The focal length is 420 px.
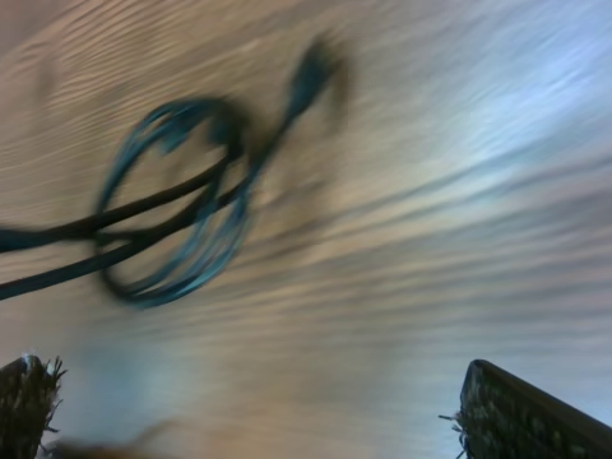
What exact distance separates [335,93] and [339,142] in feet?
0.077

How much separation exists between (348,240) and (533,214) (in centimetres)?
8.0

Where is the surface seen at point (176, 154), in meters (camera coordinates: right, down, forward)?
(-0.084, -0.048, 0.261)

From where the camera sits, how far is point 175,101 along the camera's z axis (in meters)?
0.255

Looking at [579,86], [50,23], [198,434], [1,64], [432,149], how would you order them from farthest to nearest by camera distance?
[1,64]
[50,23]
[198,434]
[432,149]
[579,86]

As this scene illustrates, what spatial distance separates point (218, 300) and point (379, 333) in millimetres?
104

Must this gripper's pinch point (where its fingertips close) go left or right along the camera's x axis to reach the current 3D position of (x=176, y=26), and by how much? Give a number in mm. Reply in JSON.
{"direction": "left", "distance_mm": 69}

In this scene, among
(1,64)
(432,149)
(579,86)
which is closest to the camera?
(579,86)

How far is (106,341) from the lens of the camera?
0.328 m

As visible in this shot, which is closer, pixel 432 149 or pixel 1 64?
pixel 432 149

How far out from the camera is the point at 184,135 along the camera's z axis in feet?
0.838

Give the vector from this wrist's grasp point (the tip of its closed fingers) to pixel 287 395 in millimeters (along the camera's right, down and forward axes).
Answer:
(-1, 64, 149)

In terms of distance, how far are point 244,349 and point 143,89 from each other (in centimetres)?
18.3

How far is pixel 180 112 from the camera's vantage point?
25.4cm

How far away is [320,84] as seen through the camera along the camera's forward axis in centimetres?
20.7

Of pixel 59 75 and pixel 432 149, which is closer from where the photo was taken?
pixel 432 149

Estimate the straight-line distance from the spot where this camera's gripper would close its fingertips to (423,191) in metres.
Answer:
0.126

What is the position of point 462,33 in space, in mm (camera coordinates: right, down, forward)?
(63, -80, 175)

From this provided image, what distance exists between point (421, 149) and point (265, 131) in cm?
8.4

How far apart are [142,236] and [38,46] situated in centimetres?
19.2

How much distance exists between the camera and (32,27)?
322mm

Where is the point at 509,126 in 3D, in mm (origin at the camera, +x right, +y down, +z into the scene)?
(80, -41, 172)

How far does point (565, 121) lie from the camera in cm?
16.4

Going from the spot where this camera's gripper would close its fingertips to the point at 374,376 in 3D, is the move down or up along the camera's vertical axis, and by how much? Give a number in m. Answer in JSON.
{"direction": "down", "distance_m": 0.041}

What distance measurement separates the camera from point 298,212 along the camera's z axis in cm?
22.3

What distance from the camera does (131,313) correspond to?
30.5cm

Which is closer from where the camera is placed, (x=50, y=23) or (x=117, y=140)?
(x=117, y=140)
